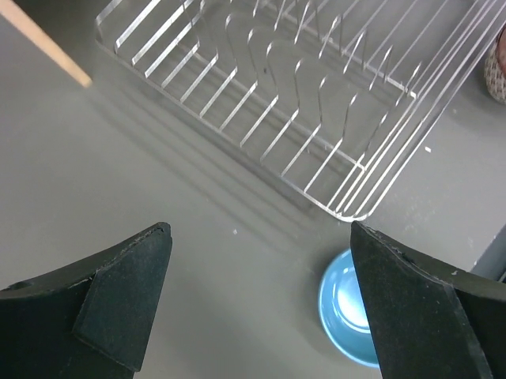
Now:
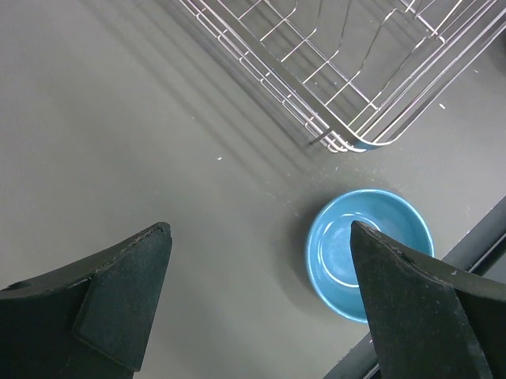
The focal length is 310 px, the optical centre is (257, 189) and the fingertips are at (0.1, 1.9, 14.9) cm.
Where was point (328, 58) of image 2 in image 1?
[313, 131]
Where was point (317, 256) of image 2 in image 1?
[329, 304]
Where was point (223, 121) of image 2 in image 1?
[233, 198]
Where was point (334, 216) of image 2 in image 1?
[341, 268]
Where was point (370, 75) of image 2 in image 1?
[354, 136]
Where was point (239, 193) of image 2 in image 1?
[255, 258]
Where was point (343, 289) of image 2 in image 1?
[357, 334]
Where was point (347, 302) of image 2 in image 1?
[361, 346]
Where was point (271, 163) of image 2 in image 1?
[279, 228]
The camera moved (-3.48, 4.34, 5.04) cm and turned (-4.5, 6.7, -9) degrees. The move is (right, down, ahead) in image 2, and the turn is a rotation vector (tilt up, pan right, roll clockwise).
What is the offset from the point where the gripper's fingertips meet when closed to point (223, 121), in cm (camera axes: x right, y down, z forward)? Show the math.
Same point in image 1: (233, 198)
Lens distortion: small
Without the rotation = (233, 198) rotated by (4.5, -6.7, 9) degrees = (197, 167)
Disparity in y = 167 - 121 = 46 px
Pixels from centre = 167 - 189 = -22 px
Depth = (focal length * move down - pixels from centre * move ahead) / disparity = (310 * 4.34 - (-22) * 5.04) / 46 = (1345.4 - (-110.88)) / 46 = 1456.28 / 46 = 31.7 cm
Right of the camera = (x - centre x) * depth / focal length = (223 - 257) * 31.7 / 310 = -3.5 cm
Down from the camera = (y - centre y) * depth / focal length = (121 - 189) * 31.7 / 310 = -7.0 cm
Offset = (right, down, depth) - fingertips = (-3.5, -7.0, 31.7) - (0.1, 1.9, 14.9) = (-3.6, -8.9, 16.8) cm
Would closing now pinch that exact spot? no
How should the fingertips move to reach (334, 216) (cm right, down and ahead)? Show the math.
Same point in image 1: (341, 268)
Lens distortion: small
Without the rotation = (341, 268) rotated by (4.5, -6.7, 9) degrees = (291, 250)
Disparity in x = 291 - 334 = -43 px
Pixels from centre = 291 - 257 = 34 px
Depth = (focal length * move right - pixels from centre * move ahead) / disparity = (310 * (-3.48) - 34 * 5.04) / (-43) = (-1078.8 - 171.36) / (-43) = -1250.16 / (-43) = 29.1 cm
Right of the camera = (x - centre x) * depth / focal length = (334 - 257) * 29.1 / 310 = 7.2 cm
Down from the camera = (y - centre y) * depth / focal length = (216 - 189) * 29.1 / 310 = 2.5 cm
Offset = (right, down, depth) - fingertips = (7.2, 2.5, 29.1) - (0.1, 1.9, 14.9) = (7.1, 0.6, 14.2) cm
Would closing now pinch that exact spot? no
